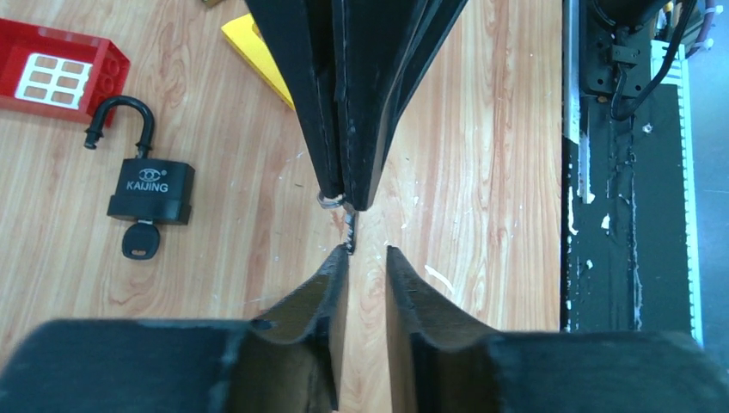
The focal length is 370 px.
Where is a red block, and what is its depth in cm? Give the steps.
Pixel: (64, 68)
Edge pixels: (50, 116), (66, 32)
Apparent size = √((66 - 50)² + (116 - 32)²) = 86 px
Actual size ≈ 7.0 cm
Distance from the camera = focal length · actual size / apparent size = 370 · 7.0 / 86 = 30.1 cm
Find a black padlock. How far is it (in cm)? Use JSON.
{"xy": [150, 200], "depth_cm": 28.1}
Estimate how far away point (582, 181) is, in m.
0.353
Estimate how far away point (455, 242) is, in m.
0.329
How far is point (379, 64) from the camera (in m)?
0.073
